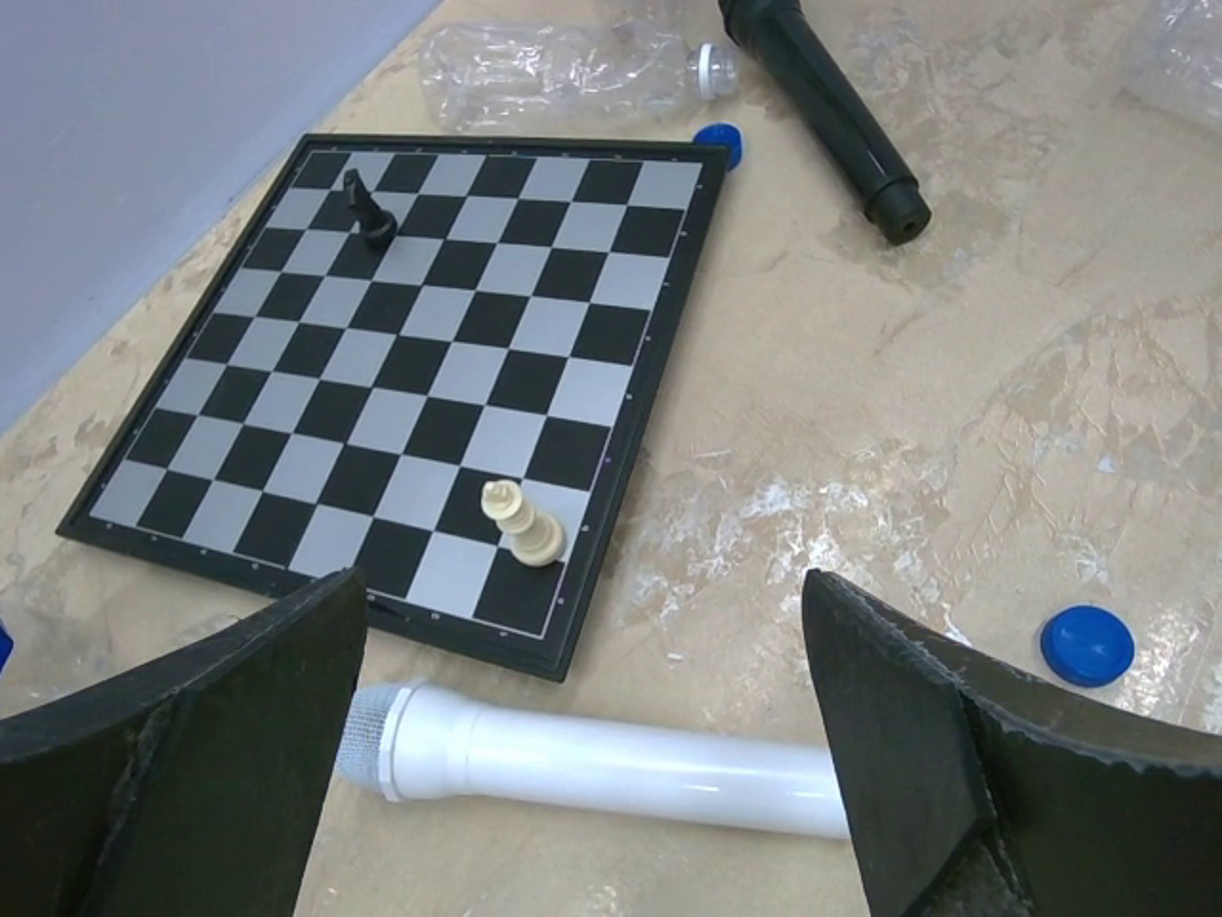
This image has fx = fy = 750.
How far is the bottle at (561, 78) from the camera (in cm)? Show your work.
Actual size ≈ 20.7 cm
Opposite edges: (422, 81), (736, 76)
Size in the image = √((736 − 422)² + (81 − 76)²) = 314 px
Distance = focal length × actual size ÷ size in the image = 750 × 20.7 ÷ 314 = 49.4 cm
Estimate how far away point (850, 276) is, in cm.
39.7
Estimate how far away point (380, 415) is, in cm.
39.8
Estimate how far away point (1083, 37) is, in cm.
43.7
